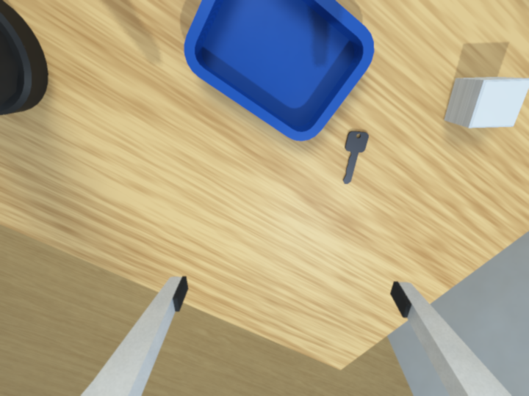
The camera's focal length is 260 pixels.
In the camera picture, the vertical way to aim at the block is up.
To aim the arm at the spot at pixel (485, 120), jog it one hundred fifty-two millimetres to the right and sixty-four millimetres up.
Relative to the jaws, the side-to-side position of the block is one hundred forty-eight millimetres to the right.
